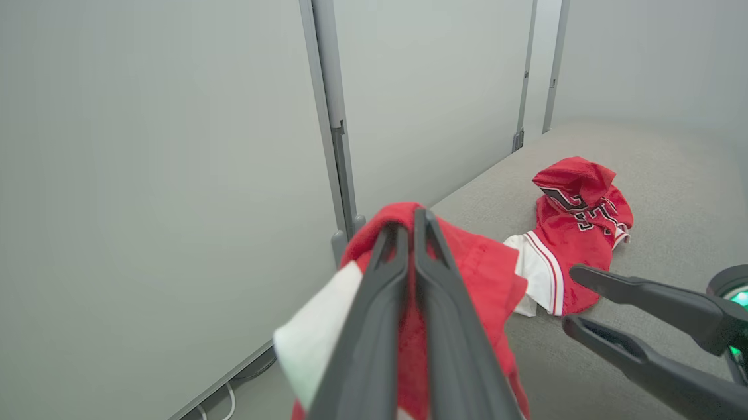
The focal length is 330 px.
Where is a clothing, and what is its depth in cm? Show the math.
Position in the image: (585, 219)
Edges: (533, 315), (600, 165)
Apparent size = √((600 − 533)² + (315 − 165)²) = 164 px
Actual size ≈ 23.7 cm
Distance = focal length × actual size ÷ apparent size = 330 × 23.7 ÷ 164 = 47.7 cm
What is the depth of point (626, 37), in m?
1.165
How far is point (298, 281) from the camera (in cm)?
74.7
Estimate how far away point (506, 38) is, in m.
1.245
